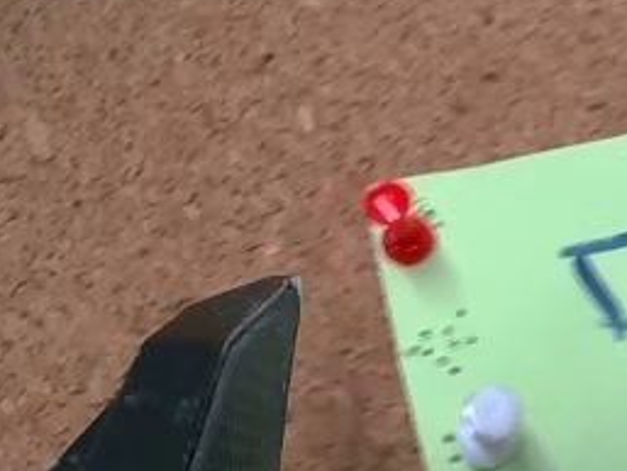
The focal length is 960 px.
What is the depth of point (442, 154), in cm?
14.7
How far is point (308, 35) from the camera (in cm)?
15.9
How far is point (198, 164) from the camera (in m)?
0.145
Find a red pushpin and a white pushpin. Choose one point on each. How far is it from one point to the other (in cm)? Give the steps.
Red pushpin: at (411, 235), depth ~ 13.7 cm
White pushpin: at (491, 413), depth ~ 12.2 cm
Gap in the image plane ~ 2.4 cm
Depth gap = 13.7 - 12.2 = 1.5 cm
Total distance = sqrt(gap in the image plane**2 + depth gap**2) = sqrt(2.4**2 + 1.5**2) = 2.8 cm
